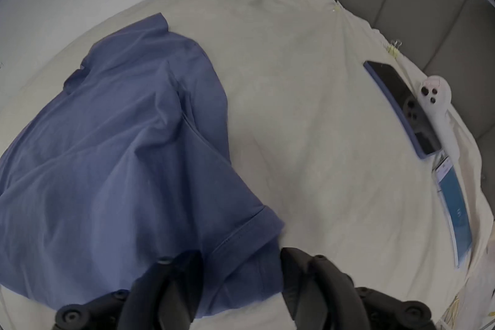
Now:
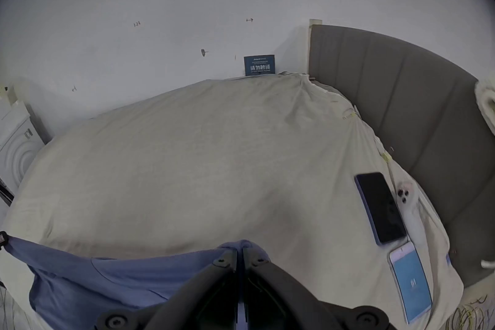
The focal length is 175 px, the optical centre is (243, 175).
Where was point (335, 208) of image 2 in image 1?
[355, 96]
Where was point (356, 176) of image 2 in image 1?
[366, 62]
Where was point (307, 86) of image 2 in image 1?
out of view
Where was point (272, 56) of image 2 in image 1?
out of view
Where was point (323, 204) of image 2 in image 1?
[336, 89]
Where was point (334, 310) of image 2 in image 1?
on the gripper
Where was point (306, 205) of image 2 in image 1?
[309, 89]
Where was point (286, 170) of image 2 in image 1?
[261, 46]
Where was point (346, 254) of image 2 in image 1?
[390, 170]
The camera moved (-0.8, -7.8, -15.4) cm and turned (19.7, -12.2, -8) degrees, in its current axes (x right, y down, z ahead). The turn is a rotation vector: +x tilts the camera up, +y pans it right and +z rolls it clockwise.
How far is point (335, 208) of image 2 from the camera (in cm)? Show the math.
In image 1: (355, 96)
Lens distortion: too large to triangulate
Depth: about 30.1 cm
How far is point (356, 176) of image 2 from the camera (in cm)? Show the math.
In image 1: (366, 62)
Lens distortion: too large to triangulate
Depth: about 33.1 cm
